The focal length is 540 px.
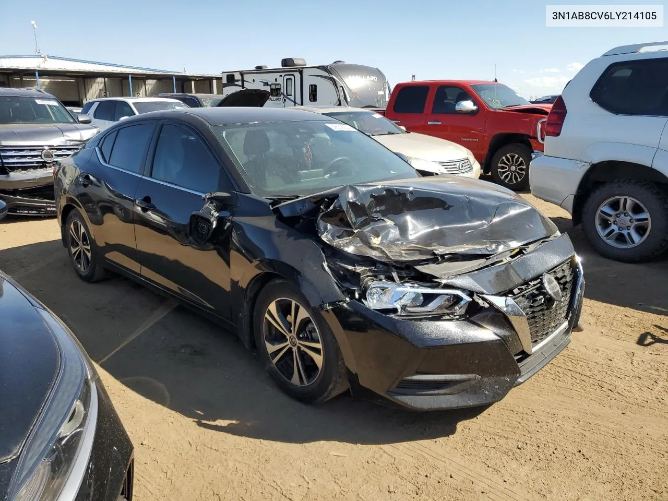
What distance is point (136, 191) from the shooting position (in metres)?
4.33

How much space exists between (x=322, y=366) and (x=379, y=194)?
109cm

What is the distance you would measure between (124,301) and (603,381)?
155 inches

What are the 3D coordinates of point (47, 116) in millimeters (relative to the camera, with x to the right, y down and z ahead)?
(-5135, -2401, 9711)

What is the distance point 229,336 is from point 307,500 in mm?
1849

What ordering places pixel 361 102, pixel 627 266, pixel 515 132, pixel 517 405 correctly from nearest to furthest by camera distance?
pixel 517 405 < pixel 627 266 < pixel 515 132 < pixel 361 102

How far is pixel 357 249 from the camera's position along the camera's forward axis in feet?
9.62

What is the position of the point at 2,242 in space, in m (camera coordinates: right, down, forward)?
(-4.37, -0.11, 7.13)

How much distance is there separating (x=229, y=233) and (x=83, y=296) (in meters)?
2.40

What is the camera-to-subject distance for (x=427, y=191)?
136 inches

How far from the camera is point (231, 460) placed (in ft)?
9.18

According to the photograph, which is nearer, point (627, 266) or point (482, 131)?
point (627, 266)

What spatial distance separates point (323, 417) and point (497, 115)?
27.5ft

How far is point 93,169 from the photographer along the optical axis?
5.02 m

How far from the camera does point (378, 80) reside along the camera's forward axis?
15789mm

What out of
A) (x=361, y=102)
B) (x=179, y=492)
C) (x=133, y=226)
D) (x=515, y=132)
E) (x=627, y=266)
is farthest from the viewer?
(x=361, y=102)

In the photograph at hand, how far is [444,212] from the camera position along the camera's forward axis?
3.31 metres

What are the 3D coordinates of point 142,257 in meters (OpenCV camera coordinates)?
(-1.54, 0.06, 4.36)

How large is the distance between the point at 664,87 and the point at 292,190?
4.17m

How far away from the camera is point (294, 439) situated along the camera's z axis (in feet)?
9.66

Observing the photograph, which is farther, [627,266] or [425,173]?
[627,266]

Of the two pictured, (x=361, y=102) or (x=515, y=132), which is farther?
(x=361, y=102)

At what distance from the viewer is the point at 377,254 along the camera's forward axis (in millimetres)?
2902
